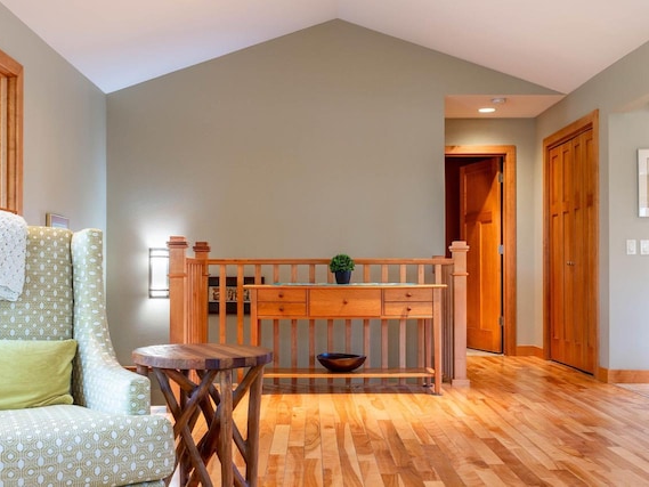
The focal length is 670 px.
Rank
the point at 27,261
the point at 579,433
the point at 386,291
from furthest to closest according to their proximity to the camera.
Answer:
the point at 386,291
the point at 579,433
the point at 27,261

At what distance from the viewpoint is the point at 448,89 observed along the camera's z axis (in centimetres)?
603

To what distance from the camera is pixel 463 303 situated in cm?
503

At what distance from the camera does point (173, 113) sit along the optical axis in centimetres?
600

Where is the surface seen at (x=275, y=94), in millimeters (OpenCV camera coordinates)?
(-443, -1348, 6044)

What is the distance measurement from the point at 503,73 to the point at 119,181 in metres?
3.56

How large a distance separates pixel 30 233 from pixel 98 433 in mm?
979

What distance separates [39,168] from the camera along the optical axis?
14.8ft

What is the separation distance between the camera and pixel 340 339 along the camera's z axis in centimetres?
599

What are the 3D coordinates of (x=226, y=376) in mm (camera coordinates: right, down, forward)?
(-329, 447, 2244)

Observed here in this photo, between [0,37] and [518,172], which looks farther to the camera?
[518,172]

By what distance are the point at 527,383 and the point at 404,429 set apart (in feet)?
6.09

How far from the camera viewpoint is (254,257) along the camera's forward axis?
5969mm

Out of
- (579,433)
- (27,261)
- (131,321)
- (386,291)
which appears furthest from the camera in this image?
(131,321)

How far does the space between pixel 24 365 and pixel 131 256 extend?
3.73m

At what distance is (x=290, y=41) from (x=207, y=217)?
69.1 inches

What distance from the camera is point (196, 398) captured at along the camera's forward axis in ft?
7.33

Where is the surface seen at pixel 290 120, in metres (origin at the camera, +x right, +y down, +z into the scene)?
(-0.31, -1.11, 6.04)

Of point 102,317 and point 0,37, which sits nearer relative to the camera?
point 102,317

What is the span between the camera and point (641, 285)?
16.8ft

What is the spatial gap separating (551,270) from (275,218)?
2.71 m

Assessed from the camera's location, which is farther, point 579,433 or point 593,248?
point 593,248

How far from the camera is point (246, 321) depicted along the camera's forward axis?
6.10 m
